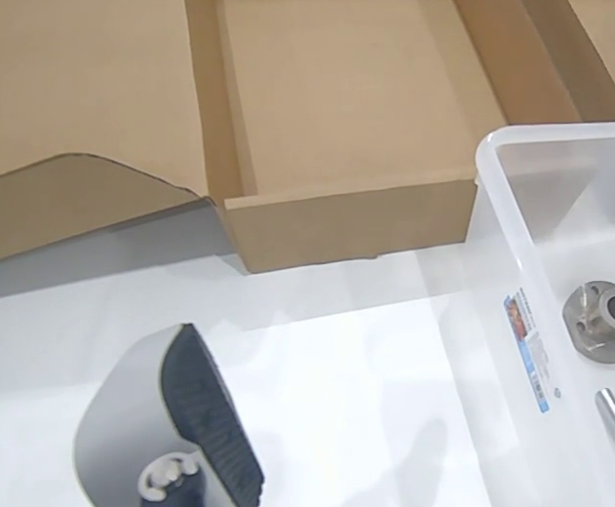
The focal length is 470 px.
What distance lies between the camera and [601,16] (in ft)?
1.415

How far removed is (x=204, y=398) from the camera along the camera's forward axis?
0.343 ft

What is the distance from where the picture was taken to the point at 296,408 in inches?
10.04

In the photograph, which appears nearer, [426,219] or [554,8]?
[426,219]

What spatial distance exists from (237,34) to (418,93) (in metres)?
0.144

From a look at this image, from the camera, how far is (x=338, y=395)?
0.257 meters

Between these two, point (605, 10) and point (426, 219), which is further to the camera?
point (605, 10)

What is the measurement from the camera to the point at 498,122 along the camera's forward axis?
356mm

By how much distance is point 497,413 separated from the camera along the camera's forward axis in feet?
0.803

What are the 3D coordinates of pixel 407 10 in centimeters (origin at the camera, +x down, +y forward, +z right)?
(-20.3, 41.9, 8.4)

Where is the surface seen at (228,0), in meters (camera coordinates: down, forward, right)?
(-0.196, 0.419, -0.059)

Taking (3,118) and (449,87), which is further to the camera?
(449,87)

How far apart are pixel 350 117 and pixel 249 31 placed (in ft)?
0.361

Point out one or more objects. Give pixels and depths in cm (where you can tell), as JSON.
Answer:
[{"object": "flanged hub", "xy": [608, 317], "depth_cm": 25.6}, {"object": "small bracket", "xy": [612, 408]}]

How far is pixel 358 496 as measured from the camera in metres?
0.228

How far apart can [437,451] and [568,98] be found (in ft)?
0.763

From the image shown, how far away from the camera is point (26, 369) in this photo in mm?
276

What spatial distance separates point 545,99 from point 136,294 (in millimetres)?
288
